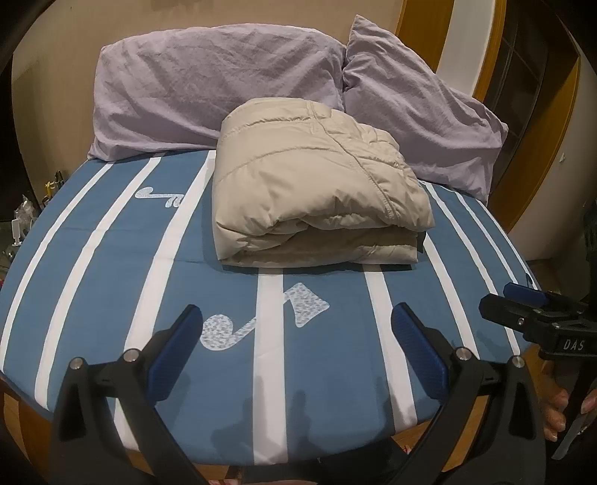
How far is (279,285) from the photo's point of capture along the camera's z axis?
25.2 centimetres

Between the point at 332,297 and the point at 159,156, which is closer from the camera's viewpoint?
the point at 332,297

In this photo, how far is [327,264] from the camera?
0.273 meters

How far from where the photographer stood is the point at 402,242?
0.282 metres

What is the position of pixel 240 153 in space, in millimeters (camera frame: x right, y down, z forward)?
(-68, -107, 253)

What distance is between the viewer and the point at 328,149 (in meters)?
0.254

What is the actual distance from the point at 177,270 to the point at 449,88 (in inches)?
31.20

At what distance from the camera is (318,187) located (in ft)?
0.705

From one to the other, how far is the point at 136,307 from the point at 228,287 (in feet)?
0.360

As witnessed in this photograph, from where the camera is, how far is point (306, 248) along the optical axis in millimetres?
256

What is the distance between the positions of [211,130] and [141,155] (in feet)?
0.569

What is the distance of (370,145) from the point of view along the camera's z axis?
303mm

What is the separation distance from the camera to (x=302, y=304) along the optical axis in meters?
0.240

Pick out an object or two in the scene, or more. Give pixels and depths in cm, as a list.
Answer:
- beige quilted jacket (317, 187): 21.5 cm

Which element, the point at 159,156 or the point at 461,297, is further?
the point at 159,156

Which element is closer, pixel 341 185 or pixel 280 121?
pixel 341 185

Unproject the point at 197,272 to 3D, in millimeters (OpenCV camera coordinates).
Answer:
(-114, 33, 243)

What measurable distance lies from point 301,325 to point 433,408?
0.181 m
